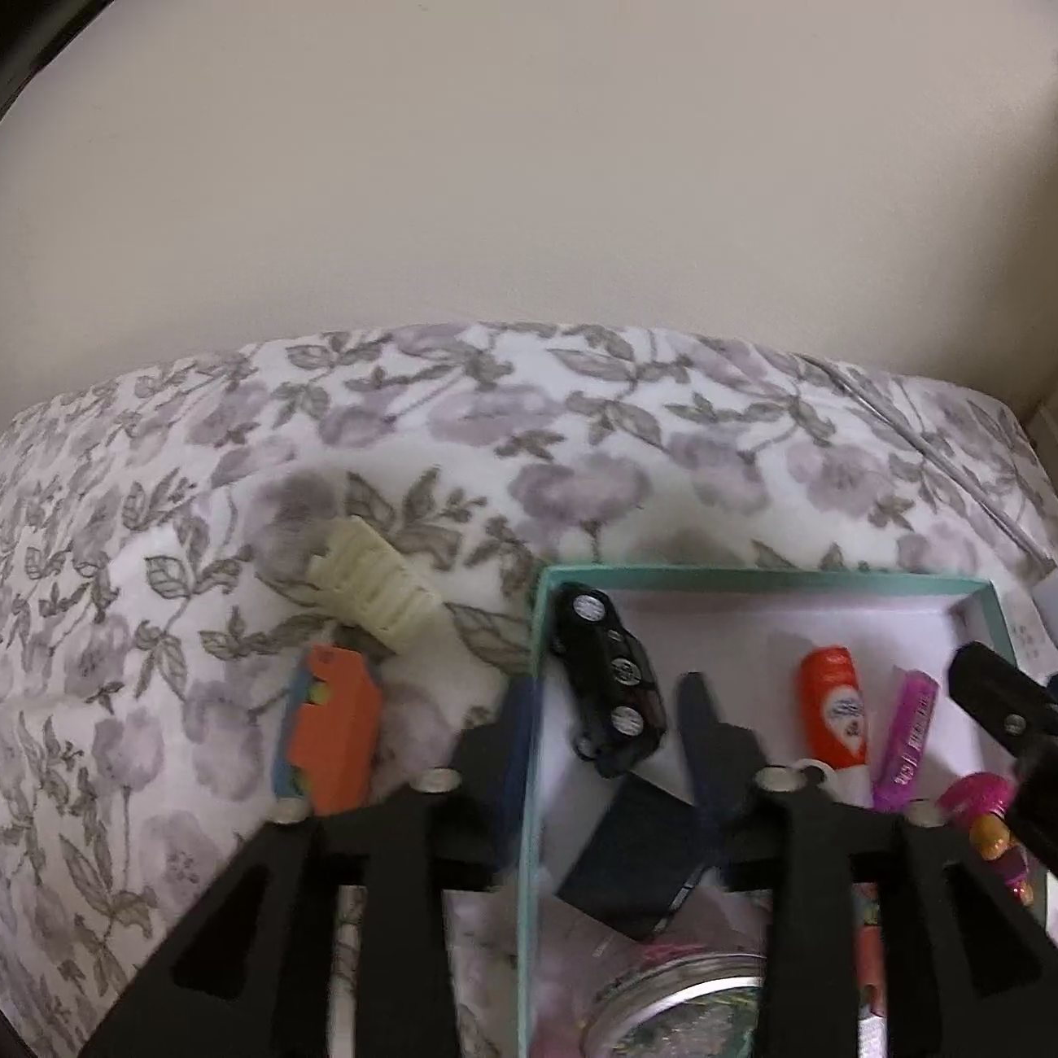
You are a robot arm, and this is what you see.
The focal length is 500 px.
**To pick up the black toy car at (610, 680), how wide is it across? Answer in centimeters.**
3 centimeters

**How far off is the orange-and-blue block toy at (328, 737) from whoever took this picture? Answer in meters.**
0.16 meters

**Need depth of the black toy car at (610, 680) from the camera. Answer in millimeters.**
170 millimeters

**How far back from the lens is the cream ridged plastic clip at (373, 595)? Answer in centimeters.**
18 centimeters

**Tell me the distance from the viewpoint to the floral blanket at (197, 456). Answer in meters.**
0.26 meters

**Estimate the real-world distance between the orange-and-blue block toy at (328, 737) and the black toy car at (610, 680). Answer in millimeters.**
112 millimeters

